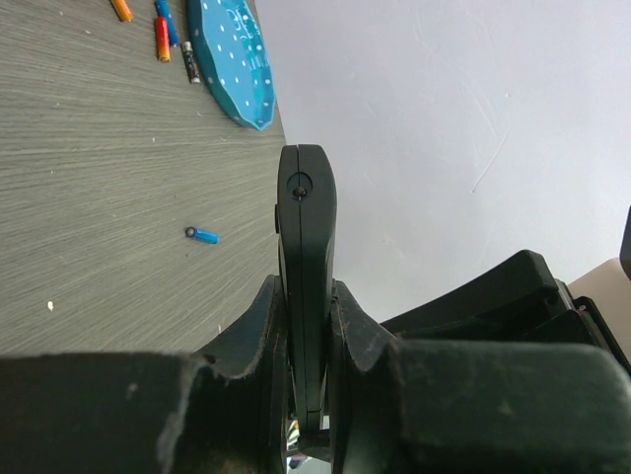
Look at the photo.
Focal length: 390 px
Determine whether point x=450, y=115 is located at a distance greater than 100 centimetres from the camera.
no

I want the one farther from the camera, point x=375, y=287 or point x=172, y=248.
point x=375, y=287

Please tell me the depth of point x=493, y=247 as seen from the camera.
around 70.5 centimetres

what depth is point x=166, y=294 at
around 32.6 centimetres

